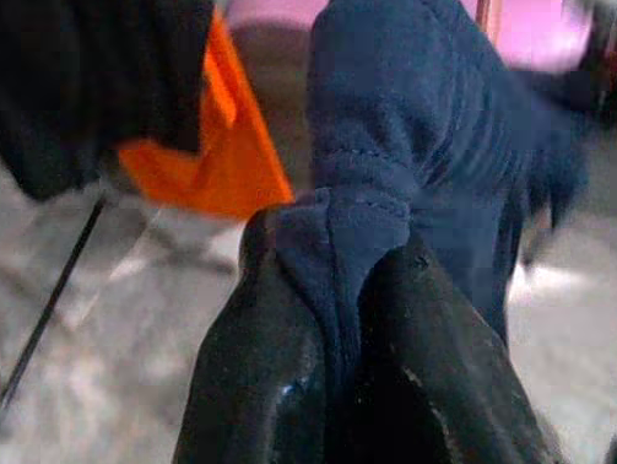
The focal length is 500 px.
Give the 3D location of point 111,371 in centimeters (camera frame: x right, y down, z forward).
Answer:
(-36.7, 25.9, 93.4)

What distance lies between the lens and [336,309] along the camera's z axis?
0.213 feet

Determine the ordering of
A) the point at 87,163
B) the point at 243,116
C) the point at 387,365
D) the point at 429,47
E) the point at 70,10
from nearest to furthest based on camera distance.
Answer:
the point at 387,365, the point at 429,47, the point at 70,10, the point at 87,163, the point at 243,116

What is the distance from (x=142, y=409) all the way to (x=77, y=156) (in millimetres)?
513

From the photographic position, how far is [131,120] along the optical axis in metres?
0.570

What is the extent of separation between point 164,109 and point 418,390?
1.888 feet

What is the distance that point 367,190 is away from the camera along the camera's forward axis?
7.6 cm

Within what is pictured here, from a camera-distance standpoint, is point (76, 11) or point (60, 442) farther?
point (60, 442)

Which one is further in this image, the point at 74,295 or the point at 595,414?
the point at 74,295

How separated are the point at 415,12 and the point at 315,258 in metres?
0.056

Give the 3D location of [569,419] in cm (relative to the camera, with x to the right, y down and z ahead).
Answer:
(42.3, 30.3, 82.7)

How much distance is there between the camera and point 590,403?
837mm

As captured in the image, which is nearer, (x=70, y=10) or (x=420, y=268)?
(x=420, y=268)

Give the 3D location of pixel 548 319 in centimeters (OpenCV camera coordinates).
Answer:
(43.5, 15.8, 91.7)

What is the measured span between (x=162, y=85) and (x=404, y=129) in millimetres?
523

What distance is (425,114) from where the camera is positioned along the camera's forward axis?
0.091m

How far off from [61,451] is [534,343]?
84.3 centimetres

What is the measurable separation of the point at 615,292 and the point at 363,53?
101.9cm

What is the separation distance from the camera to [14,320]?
102.8 centimetres

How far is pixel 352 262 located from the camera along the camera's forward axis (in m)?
0.067

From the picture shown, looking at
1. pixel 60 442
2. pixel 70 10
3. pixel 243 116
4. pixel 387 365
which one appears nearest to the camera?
pixel 387 365

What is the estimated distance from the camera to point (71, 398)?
0.915m

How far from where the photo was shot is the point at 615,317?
90.4cm
